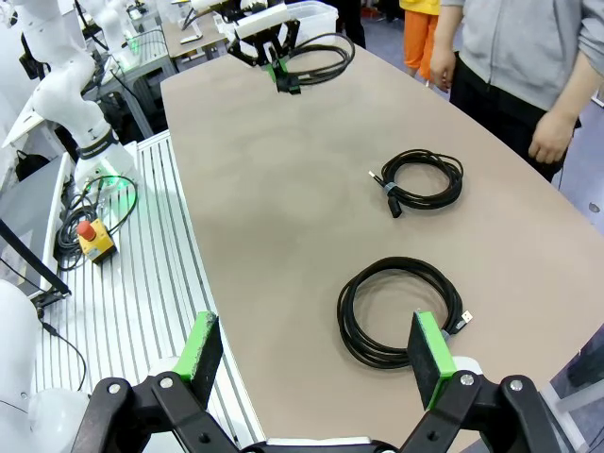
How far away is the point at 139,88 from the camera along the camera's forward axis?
2.108m

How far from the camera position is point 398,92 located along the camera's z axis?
72.9 centimetres

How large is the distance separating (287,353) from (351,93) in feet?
1.962

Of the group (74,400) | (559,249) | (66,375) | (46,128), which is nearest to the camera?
(74,400)

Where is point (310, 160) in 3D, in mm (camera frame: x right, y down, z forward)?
(13, -132, 618)

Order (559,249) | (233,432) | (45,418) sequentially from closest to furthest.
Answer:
(45,418), (559,249), (233,432)

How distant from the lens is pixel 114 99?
2.107 metres

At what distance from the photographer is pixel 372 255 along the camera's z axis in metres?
0.476

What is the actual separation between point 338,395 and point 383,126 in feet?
1.670

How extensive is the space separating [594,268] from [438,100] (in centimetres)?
48.7

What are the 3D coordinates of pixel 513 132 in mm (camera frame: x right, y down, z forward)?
(522, -248, 711)

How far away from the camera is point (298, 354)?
1.321ft

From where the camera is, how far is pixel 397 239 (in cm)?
48.5

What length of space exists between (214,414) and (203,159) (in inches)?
19.34

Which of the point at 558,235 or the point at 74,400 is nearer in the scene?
the point at 74,400

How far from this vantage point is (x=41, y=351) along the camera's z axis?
0.603 metres

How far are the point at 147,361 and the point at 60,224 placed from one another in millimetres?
566

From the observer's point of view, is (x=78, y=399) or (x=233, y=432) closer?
(x=78, y=399)

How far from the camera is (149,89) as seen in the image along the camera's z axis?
223.9 centimetres

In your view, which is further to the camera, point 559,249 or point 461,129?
point 461,129

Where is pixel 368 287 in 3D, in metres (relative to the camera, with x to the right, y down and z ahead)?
(0.086, 0.073, 0.445)

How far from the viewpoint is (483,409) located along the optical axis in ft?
0.276

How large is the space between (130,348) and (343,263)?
0.457 m
